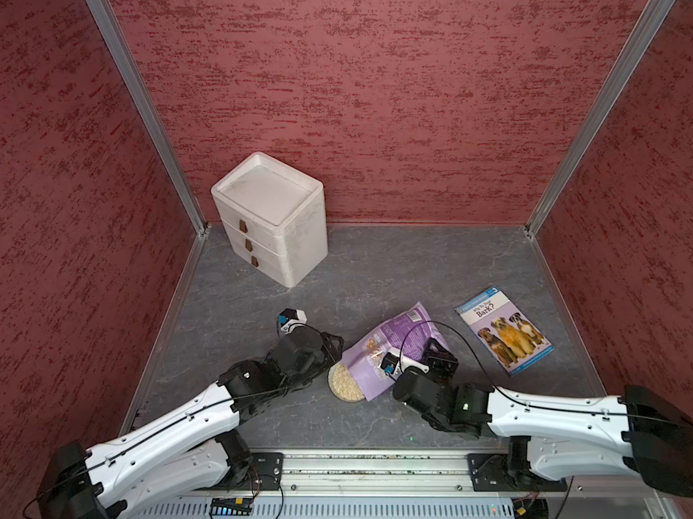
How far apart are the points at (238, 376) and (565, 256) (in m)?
1.03
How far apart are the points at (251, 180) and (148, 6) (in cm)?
44.1
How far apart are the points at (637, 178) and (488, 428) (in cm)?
70.4
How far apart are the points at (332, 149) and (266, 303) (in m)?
0.50
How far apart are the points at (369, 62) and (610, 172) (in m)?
0.68
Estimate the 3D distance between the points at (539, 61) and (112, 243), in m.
1.11
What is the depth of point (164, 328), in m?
1.03
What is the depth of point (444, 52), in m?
0.82
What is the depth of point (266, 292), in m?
1.05
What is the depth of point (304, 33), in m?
0.79
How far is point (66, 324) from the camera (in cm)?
68.1
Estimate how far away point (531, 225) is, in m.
1.24
